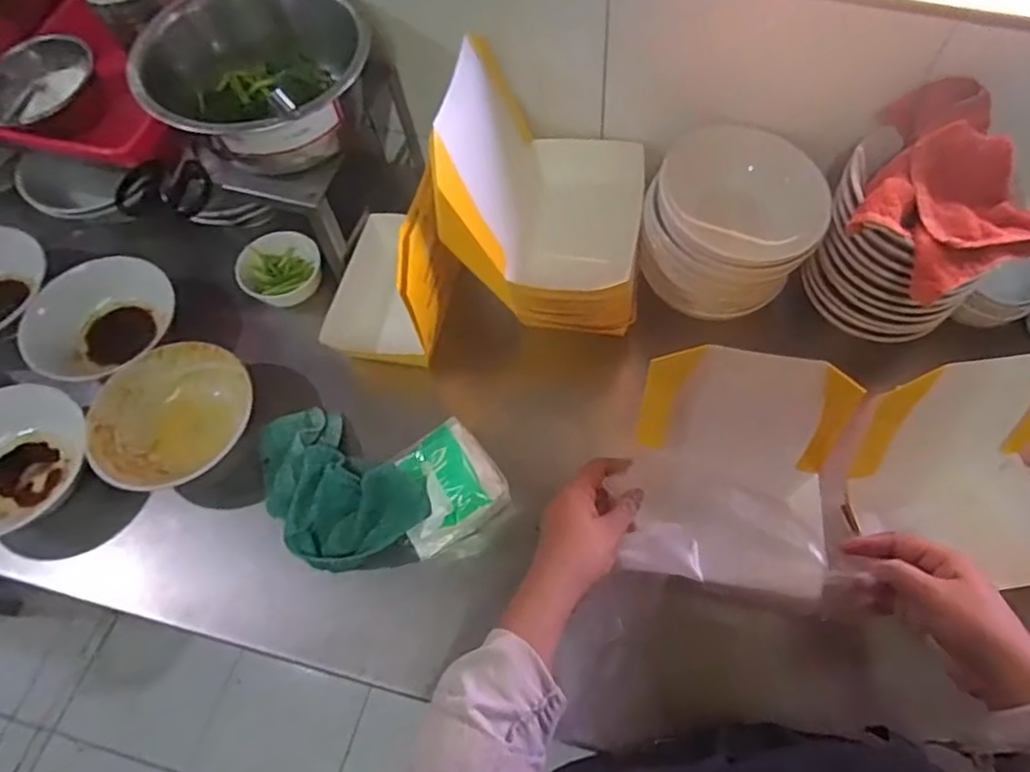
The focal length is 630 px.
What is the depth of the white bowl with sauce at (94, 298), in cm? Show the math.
Edge pixels: (20, 318), (174, 318)
Physical size: about 16.6 cm
Size in pixels = 174 - 20 = 154 px
Distance = focal length * physical size / size in pixels = 630 * 16.6 / 154 = 67.9 cm
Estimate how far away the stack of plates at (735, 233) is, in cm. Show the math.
Edge pixels: (735, 124), (735, 318)
Physical size: about 20.4 cm
Size in pixels = 318 - 124 = 194 px
Distance = focal length * physical size / size in pixels = 630 * 20.4 / 194 = 66.2 cm
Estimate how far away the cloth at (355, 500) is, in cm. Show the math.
Edge pixels: (264, 491), (427, 491)
Physical size: about 15.7 cm
Size in pixels = 427 - 264 = 163 px
Distance = focal length * physical size / size in pixels = 630 * 15.7 / 163 = 60.7 cm
